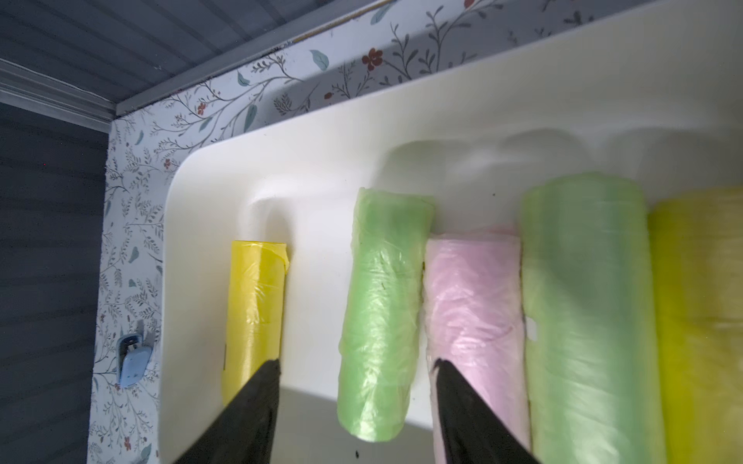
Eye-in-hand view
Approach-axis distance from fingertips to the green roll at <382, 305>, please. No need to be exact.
5 centimetres
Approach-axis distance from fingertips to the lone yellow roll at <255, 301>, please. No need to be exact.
10 centimetres
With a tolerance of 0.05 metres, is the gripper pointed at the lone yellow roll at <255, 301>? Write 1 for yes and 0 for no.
0
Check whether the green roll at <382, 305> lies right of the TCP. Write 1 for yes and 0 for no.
1
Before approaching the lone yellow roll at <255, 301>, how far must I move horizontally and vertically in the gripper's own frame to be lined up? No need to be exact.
9 centimetres to the left and 6 centimetres down
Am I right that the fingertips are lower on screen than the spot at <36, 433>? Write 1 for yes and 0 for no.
0
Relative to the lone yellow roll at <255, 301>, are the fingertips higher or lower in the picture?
lower
